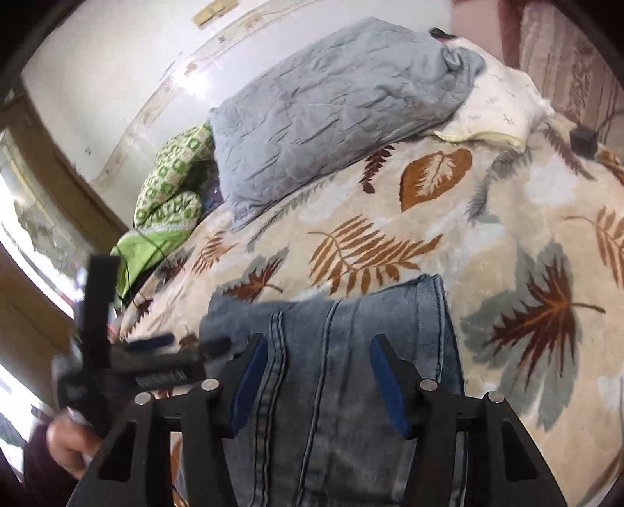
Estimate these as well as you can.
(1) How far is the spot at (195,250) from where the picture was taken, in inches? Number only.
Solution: 23.1
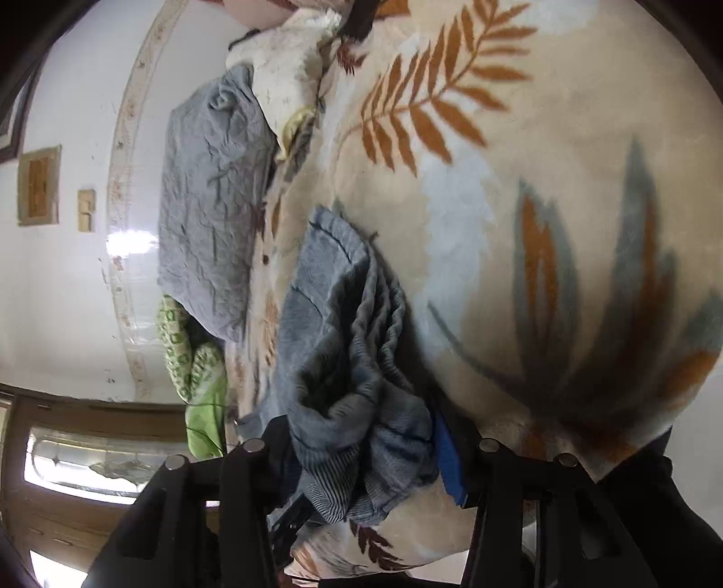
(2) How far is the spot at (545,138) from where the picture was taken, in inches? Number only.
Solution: 2.7
